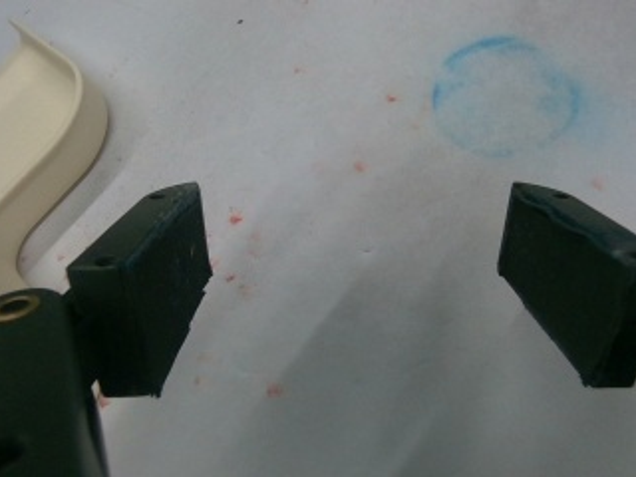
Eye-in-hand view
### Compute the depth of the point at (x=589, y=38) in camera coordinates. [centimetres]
14.0cm

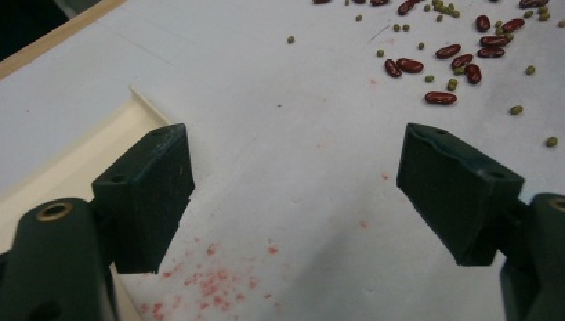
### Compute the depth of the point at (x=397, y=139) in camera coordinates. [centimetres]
16.9cm

